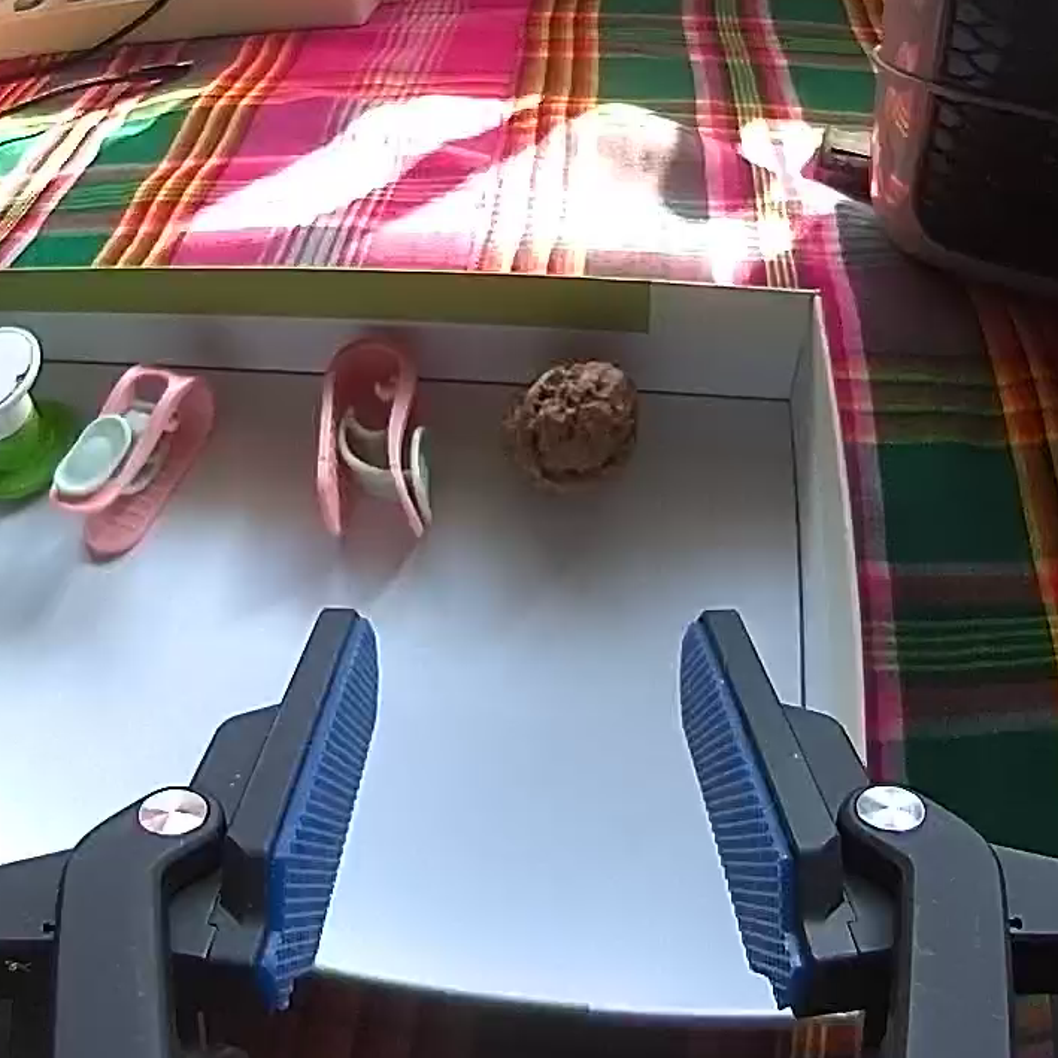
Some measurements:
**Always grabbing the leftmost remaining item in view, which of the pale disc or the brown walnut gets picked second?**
the brown walnut

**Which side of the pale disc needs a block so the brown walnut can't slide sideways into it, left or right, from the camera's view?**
right

